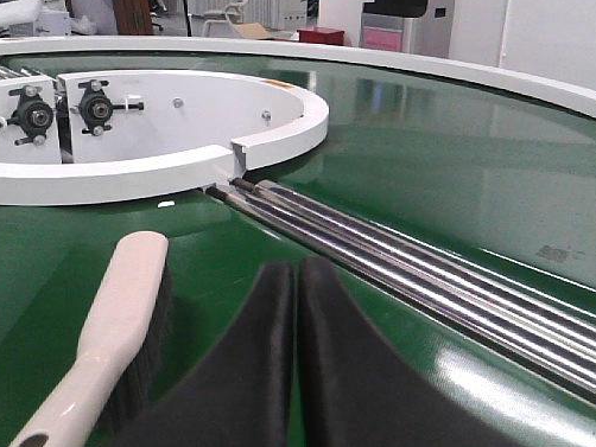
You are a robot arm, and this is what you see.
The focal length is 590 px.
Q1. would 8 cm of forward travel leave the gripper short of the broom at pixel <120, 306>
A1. yes

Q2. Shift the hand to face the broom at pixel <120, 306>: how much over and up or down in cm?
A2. left by 9.8 cm, down by 13.8 cm

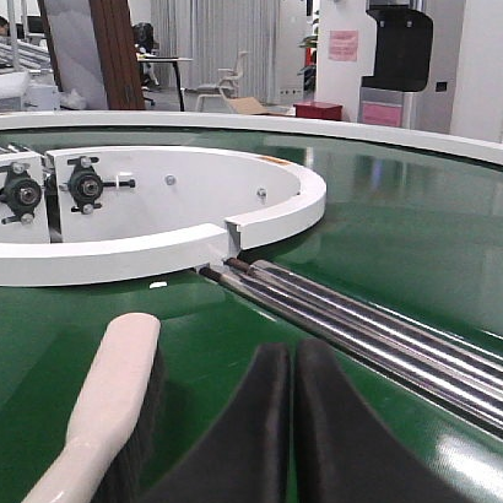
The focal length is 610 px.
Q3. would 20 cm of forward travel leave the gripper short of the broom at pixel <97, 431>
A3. no

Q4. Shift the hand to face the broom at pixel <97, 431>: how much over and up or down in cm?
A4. left by 9.4 cm, down by 13.3 cm

